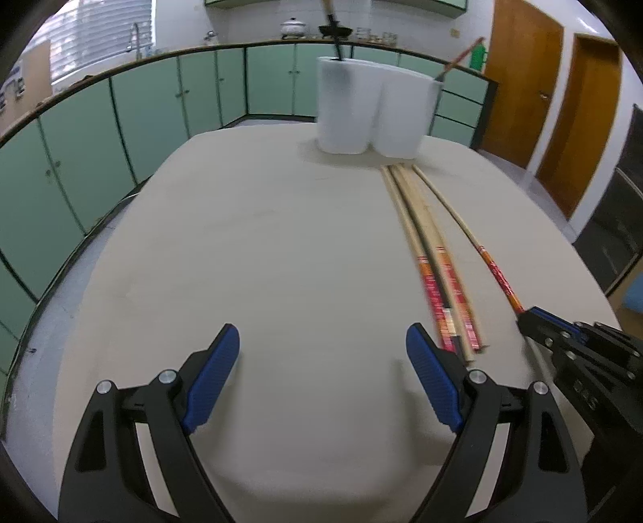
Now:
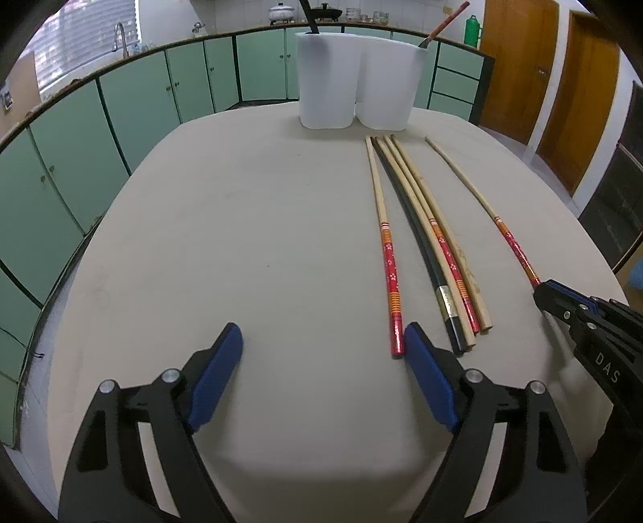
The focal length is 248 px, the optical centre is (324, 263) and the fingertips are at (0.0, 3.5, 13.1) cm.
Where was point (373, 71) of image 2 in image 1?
[392, 101]
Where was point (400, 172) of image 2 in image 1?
[412, 200]
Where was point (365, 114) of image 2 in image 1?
[379, 141]
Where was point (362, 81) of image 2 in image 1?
[380, 109]
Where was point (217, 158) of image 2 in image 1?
[239, 174]
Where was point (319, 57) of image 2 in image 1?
[342, 85]
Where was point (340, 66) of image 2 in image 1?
[361, 95]
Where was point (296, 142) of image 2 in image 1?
[315, 166]
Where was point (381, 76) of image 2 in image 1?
[398, 106]
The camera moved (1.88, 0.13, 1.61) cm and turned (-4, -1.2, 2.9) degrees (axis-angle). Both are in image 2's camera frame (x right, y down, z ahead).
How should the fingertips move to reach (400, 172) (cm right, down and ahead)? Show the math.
Same point in image 1: (412, 200)
Lens distortion: small
With the camera's turn undone = (412, 200) rotated by (4, 1.2, -2.9) degrees = (416, 176)
Shift in x = 416 - 400 = 16 px
Pixels from centre = 416 - 324 = 92 px
Depth = (focal length * move right - pixels from centre * move ahead) / shift = (248 * 1.88 - 92 * 1.61) / 16 = (466.24 - 148.12) / 16 = 318.12 / 16 = 19.9 cm
Right of the camera: about 6.7 cm
Down from the camera: about -8.0 cm
Offset = (right, down, depth) - fingertips = (6.7, -8.0, 19.9) - (0.0, 3.5, 13.1) = (6.7, -11.5, 6.8) cm
Between the fingers? no
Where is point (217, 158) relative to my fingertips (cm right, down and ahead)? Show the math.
Same point in image 1: (239, 174)
Lens distortion: too large to triangulate
Estimated depth: about 23.2 cm
Right of the camera: about -11.6 cm
Down from the camera: about -11.3 cm
Offset = (right, down, depth) - fingertips = (-11.6, -11.3, 23.2) - (0.0, 3.5, 13.1) = (-11.6, -14.8, 10.1) cm
Between the fingers? no
